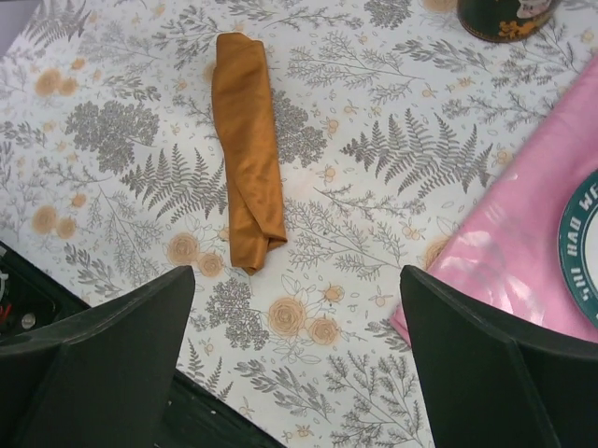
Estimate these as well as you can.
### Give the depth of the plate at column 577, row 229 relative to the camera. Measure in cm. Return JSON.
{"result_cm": 32.6}

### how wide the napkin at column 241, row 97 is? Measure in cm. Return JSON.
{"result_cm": 5.9}

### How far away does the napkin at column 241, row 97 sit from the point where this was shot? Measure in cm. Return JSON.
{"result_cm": 42.7}

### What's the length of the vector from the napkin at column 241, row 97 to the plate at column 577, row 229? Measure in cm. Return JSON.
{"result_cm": 36.7}

